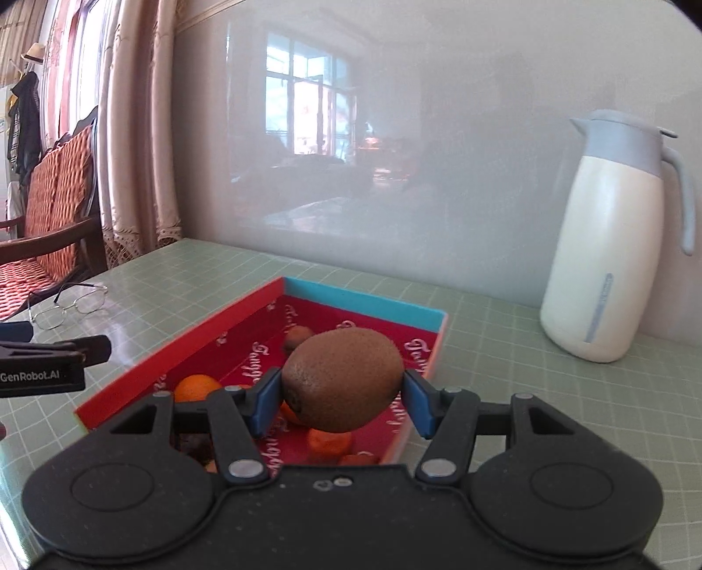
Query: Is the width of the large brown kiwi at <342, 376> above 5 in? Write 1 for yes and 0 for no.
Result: 0
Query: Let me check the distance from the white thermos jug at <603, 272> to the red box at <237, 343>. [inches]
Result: 13.9 in
